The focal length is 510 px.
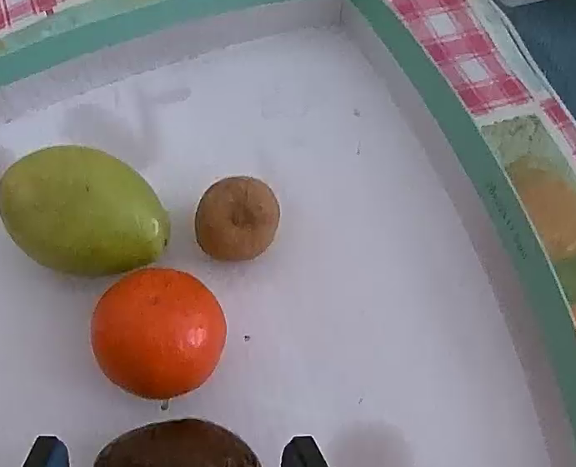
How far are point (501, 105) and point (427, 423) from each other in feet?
0.450

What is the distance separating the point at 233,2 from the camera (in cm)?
18.5

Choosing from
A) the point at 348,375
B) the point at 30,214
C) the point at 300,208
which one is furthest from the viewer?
the point at 300,208

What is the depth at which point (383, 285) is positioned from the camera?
6.38 inches

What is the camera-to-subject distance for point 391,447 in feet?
0.464

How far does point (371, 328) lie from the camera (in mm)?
156

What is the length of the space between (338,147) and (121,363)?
0.107 meters

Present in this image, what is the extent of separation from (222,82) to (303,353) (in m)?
0.107

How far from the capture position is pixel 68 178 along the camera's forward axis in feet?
0.430

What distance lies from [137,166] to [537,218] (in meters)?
0.150

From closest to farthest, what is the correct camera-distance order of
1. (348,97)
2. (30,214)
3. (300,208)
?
1. (30,214)
2. (300,208)
3. (348,97)

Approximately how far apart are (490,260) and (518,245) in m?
0.016

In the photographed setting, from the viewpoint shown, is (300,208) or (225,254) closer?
(225,254)

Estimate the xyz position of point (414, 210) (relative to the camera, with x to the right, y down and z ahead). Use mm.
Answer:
(44, -9, 175)

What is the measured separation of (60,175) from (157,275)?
0.130 feet

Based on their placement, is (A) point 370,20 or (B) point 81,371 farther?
(A) point 370,20

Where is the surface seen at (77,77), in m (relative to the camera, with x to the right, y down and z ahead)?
(-0.078, -0.064, 0.182)

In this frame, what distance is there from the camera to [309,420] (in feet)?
0.468

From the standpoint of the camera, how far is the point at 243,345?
150 millimetres

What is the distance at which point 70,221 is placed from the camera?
12.9 cm

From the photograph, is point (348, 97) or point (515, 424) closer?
point (515, 424)

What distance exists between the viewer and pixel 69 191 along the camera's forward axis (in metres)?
0.130

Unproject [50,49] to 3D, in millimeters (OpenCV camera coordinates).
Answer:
(-84, -72, 169)
